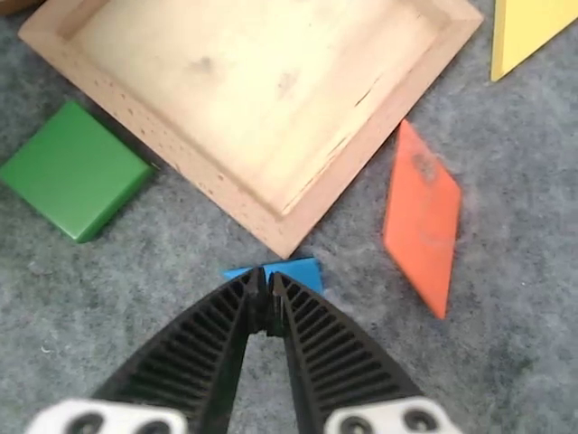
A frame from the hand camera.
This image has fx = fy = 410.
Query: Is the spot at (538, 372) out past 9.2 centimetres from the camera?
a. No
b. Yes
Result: b
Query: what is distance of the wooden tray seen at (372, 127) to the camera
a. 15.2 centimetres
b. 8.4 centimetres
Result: a
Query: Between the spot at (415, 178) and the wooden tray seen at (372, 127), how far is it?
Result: 2.5 centimetres
